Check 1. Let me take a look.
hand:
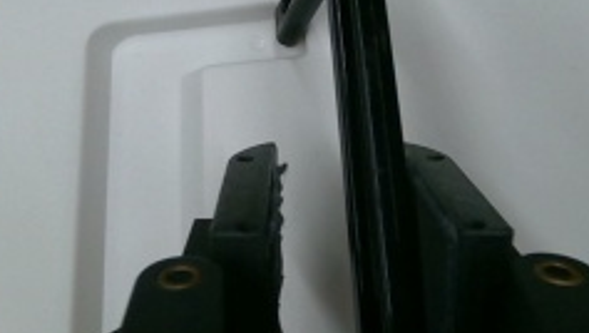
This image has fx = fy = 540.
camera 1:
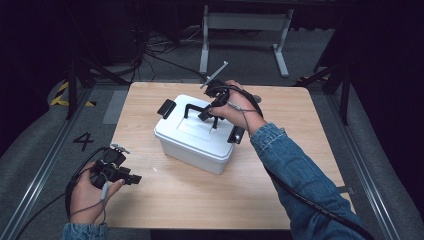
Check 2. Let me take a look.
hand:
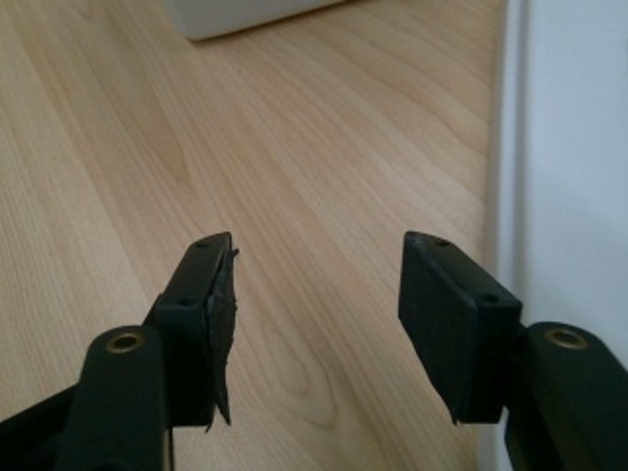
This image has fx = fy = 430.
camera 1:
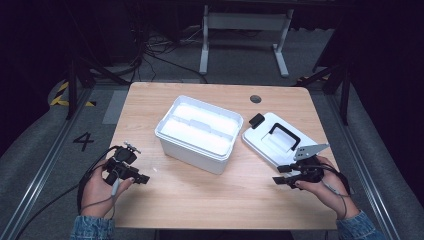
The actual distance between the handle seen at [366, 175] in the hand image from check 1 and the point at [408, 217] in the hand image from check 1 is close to 0.010 m.
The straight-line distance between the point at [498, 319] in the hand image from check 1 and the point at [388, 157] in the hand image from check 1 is 0.029 m.
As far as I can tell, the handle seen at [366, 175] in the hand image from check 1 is 0.091 m from the camera.
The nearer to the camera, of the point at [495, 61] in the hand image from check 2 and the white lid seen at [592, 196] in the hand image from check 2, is the white lid seen at [592, 196] in the hand image from check 2.
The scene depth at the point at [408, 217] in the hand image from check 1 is 0.087 m.
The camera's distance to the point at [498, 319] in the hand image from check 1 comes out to 0.075 m.
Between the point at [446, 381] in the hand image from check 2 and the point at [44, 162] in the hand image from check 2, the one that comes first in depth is the point at [446, 381] in the hand image from check 2.
